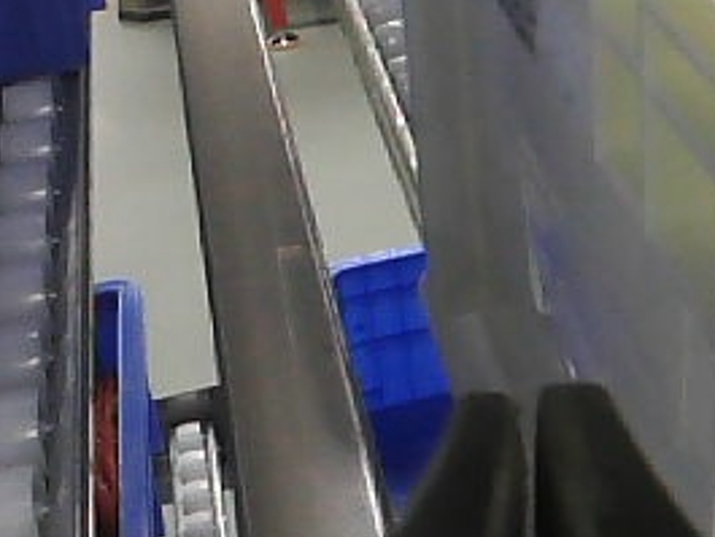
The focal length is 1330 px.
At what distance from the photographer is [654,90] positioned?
0.591ft

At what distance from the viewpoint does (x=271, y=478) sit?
0.37 metres

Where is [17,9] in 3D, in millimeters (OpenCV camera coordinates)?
(-142, -110, 574)

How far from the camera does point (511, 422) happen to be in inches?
4.34

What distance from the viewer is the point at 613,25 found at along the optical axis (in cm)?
19.0

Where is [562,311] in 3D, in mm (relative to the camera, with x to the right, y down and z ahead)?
(44, 10, 288)

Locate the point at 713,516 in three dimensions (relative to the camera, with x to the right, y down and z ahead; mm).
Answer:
(52, 36, 192)

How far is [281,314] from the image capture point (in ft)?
1.41

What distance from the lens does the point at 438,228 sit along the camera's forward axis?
422mm

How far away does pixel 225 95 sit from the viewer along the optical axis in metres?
0.56

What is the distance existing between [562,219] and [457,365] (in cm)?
16.3

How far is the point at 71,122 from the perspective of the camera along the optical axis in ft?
1.92

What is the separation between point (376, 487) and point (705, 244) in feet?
0.57

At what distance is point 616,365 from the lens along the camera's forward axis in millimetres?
236
